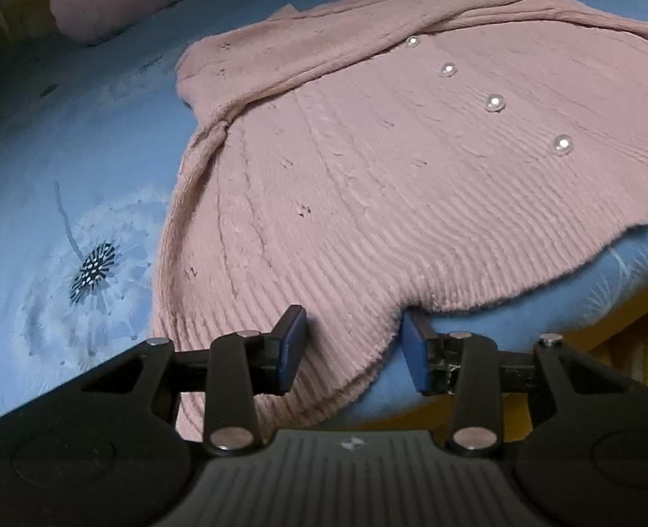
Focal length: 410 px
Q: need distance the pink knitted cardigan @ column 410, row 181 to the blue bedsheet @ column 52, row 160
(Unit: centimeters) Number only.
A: 45.0
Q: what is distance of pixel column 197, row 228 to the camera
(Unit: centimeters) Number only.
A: 23.5
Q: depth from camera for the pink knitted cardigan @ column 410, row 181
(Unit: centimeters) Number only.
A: 20.9
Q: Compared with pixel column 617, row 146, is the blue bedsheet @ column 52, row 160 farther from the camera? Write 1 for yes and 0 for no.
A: 1
